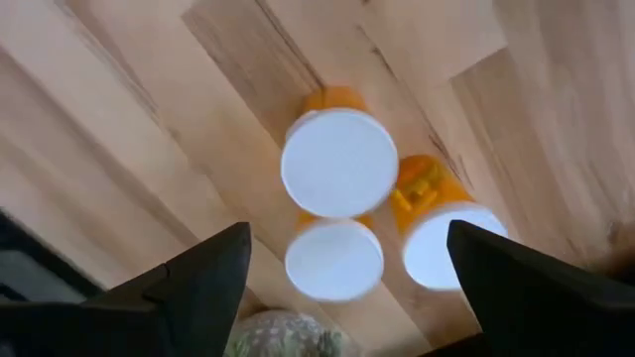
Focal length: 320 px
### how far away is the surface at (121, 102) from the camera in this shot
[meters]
The depth is 0.179 m.

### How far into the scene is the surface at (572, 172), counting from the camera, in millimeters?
196 mm or so.

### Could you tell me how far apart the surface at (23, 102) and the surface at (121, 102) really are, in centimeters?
Approximately 5.6 cm.

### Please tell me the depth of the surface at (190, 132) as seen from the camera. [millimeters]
Close to 187 mm.

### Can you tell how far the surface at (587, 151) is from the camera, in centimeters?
The camera is 19.0 cm from the surface at (587, 151).

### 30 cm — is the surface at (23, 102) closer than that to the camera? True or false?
True.

